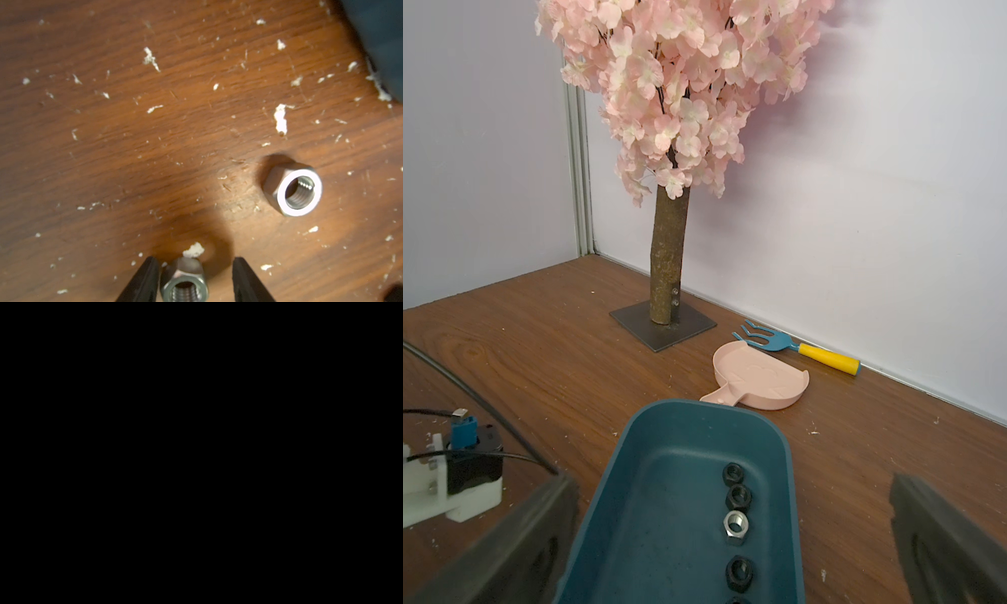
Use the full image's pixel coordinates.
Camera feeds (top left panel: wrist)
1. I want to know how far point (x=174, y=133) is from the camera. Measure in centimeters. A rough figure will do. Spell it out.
Eight centimetres.
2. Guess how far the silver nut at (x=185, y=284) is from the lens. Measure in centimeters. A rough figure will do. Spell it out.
Nine centimetres.
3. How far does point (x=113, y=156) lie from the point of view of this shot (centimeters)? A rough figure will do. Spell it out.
Eight centimetres.
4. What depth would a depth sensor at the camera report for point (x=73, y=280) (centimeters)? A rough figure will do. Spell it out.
Eight centimetres.
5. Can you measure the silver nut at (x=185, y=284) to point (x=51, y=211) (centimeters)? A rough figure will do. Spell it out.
Eight centimetres.
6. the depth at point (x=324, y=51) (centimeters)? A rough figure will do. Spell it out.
Nine centimetres.
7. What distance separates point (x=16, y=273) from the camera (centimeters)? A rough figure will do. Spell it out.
Eight centimetres.
